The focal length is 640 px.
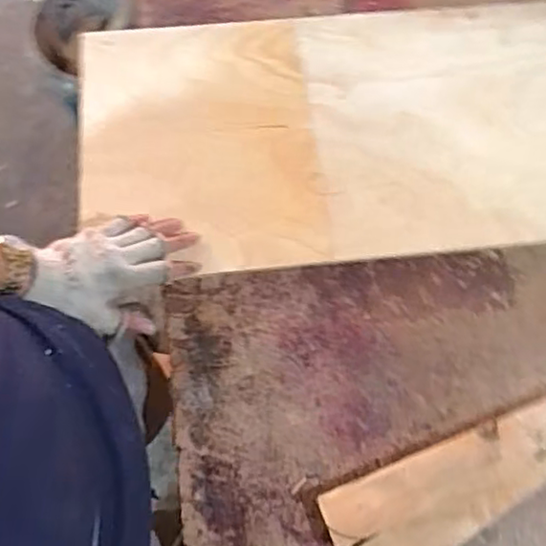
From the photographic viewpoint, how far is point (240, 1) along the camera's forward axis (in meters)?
0.812

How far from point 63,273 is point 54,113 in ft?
3.414

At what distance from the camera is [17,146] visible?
1557 mm

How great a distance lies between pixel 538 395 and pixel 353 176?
0.302 m

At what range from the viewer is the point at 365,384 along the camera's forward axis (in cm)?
65.8

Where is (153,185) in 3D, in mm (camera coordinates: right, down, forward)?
(-136, -101, 726)

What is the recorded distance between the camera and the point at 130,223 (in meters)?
0.682

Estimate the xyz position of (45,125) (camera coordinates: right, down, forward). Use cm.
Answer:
(-54.8, -35.8, 153.5)

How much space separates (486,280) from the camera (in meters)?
0.692

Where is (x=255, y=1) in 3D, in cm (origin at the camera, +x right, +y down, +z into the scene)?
(-2.2, -35.3, 81.1)

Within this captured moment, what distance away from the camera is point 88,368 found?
0.545m

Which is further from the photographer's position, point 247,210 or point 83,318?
point 247,210

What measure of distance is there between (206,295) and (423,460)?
275 mm

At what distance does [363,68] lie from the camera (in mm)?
771

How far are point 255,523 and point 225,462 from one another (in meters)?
0.063

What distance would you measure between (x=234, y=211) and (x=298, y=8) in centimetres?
29.6

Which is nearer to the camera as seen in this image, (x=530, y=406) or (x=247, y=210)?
(x=530, y=406)

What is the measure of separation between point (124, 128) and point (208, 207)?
143 mm

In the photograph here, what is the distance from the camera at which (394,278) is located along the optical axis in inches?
27.41

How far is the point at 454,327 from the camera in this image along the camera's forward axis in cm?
67.9
